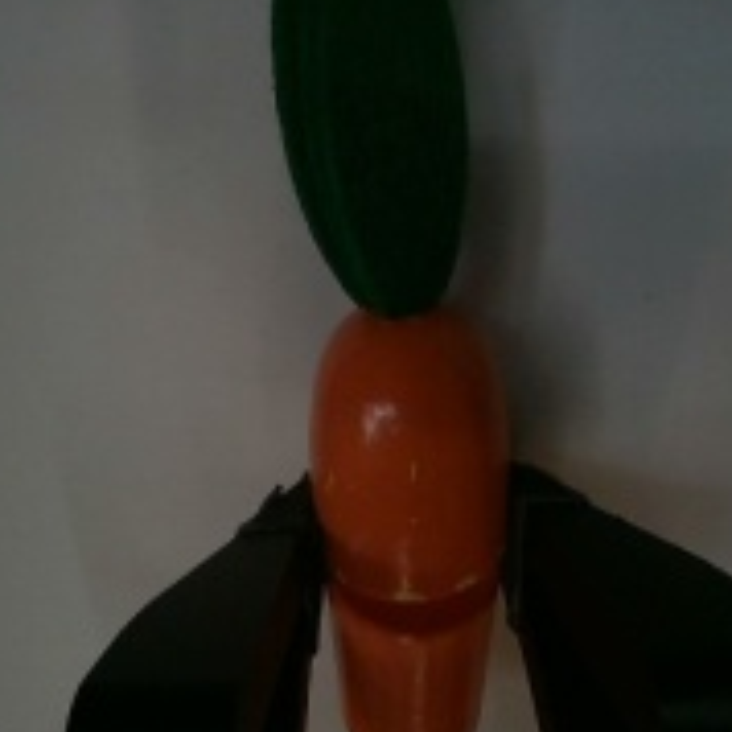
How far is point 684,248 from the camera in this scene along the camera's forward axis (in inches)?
4.25

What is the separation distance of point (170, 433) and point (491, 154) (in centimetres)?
8.9

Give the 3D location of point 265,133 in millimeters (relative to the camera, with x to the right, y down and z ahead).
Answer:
(-19, -33, 124)

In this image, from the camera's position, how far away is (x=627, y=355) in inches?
4.61

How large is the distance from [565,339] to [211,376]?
0.076 meters

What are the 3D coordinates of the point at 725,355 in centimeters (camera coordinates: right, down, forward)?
(6.3, -0.1, 11.2)

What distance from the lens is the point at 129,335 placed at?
15.0 centimetres

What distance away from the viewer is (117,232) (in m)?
0.142

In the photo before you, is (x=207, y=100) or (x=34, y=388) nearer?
(x=207, y=100)

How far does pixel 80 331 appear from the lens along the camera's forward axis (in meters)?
0.154

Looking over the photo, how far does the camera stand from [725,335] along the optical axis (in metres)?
0.111

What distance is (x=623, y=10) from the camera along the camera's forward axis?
100 mm

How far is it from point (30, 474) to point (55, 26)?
0.091 metres

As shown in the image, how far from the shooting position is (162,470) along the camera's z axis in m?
0.160

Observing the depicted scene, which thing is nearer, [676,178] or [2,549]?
[676,178]

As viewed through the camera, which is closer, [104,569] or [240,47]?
[240,47]
